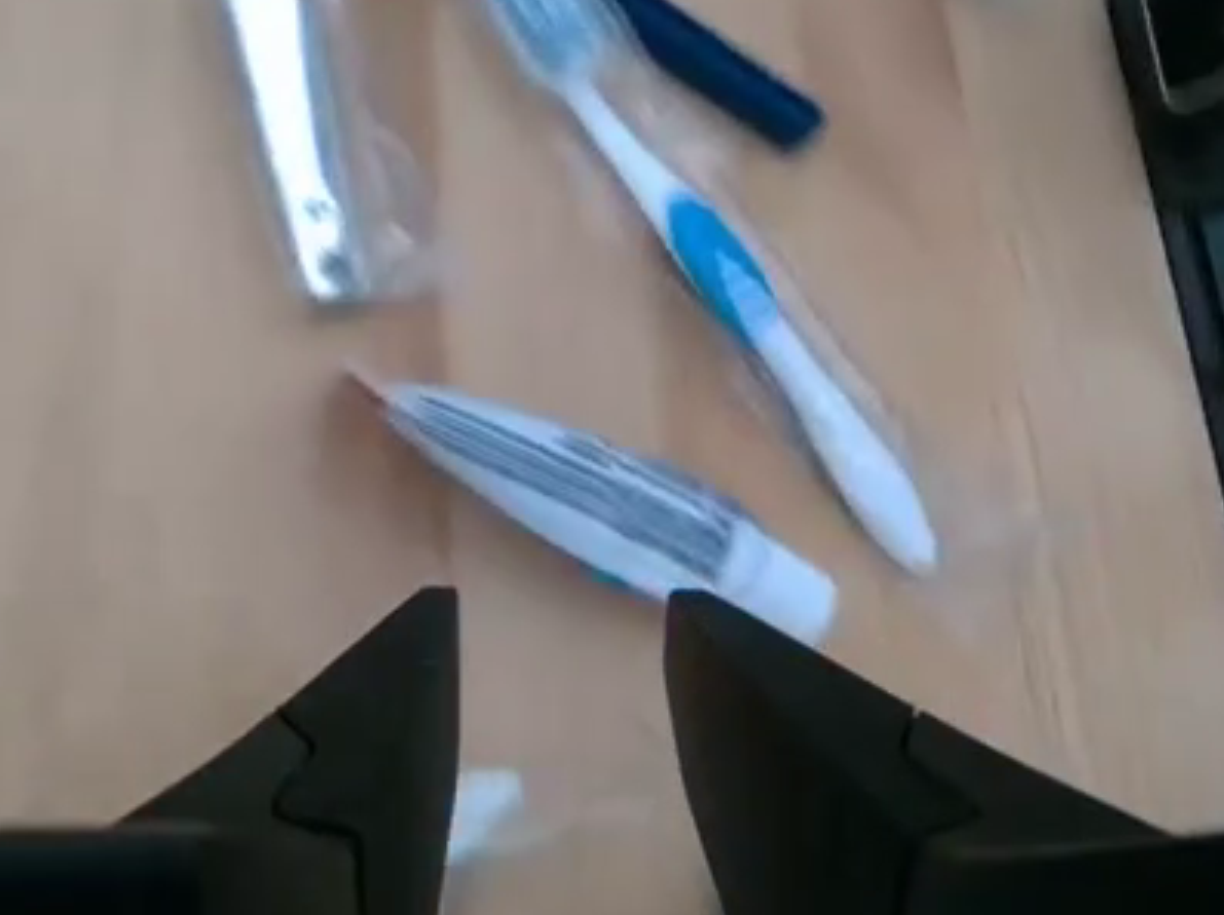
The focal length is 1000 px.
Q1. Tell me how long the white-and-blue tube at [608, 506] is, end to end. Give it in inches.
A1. roughly 3.9 in

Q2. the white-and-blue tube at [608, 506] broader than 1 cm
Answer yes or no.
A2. yes

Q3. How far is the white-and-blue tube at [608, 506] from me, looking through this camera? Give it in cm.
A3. roughly 17.3 cm

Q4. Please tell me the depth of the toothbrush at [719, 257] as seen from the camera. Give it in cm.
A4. roughly 20.5 cm

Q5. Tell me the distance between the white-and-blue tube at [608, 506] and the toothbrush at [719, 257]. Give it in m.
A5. roughly 0.065 m

